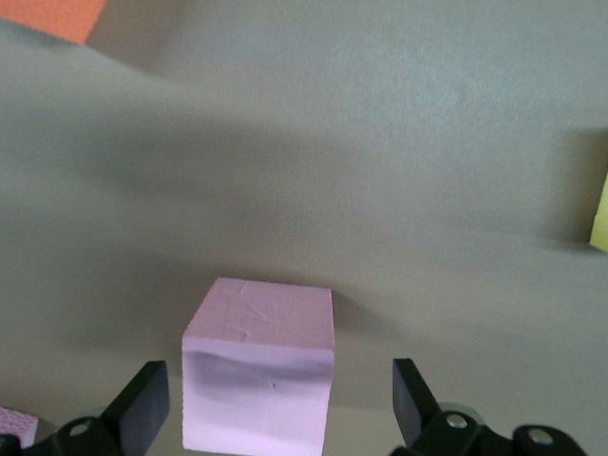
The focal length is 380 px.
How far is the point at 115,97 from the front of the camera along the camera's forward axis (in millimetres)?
185

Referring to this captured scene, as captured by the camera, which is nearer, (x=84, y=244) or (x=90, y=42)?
(x=90, y=42)

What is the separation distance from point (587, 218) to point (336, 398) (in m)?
0.17

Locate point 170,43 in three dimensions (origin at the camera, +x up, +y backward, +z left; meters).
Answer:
(0.086, -0.178, 0.063)

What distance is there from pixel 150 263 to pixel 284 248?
0.243 feet

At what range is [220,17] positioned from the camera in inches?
6.85

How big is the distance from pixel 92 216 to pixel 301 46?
0.14 meters

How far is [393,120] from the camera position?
18.5cm

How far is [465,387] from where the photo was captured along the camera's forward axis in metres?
0.23

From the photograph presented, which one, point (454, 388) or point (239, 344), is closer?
point (239, 344)

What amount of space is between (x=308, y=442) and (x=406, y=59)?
0.17 metres

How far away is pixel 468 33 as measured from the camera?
0.569 feet

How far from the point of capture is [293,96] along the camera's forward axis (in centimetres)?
18.3

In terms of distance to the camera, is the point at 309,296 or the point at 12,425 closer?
the point at 309,296

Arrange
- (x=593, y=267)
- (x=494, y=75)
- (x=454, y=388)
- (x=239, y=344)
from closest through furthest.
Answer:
(x=239, y=344), (x=494, y=75), (x=593, y=267), (x=454, y=388)

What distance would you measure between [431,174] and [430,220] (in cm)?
2.4

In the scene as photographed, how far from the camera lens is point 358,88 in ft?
0.59

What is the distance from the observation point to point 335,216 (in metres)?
0.20

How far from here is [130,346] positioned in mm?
223

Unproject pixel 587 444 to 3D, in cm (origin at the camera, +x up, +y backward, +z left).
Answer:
(-13.4, -23.5, -17.6)

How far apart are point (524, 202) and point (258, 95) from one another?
145 millimetres

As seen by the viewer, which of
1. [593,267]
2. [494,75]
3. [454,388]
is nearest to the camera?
[494,75]

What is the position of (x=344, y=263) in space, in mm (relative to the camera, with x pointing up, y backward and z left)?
(-19, -206, -22)
